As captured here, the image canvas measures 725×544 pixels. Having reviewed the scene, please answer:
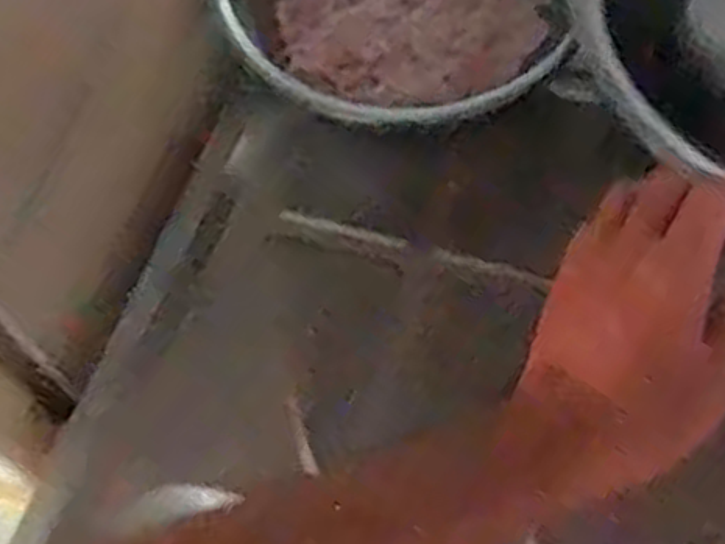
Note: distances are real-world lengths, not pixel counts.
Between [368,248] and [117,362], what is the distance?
0.512 ft

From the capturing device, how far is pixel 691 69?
0.627 m

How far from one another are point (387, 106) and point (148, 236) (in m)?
0.163

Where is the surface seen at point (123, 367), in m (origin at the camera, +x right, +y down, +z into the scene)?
(-0.130, 0.053, 0.625)

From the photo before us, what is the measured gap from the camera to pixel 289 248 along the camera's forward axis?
64.1 cm

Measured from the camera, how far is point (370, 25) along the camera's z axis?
2.234ft

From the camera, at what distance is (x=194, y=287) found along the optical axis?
636mm

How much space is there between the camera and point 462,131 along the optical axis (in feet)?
2.129

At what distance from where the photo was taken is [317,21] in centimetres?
68.4

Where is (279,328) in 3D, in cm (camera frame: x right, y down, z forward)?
(-4.4, 3.2, 62.9)

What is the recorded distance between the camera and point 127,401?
617 millimetres

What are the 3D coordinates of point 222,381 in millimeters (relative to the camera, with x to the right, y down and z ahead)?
(-76, 61, 618)

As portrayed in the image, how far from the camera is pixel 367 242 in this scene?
645 mm

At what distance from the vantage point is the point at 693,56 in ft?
2.061
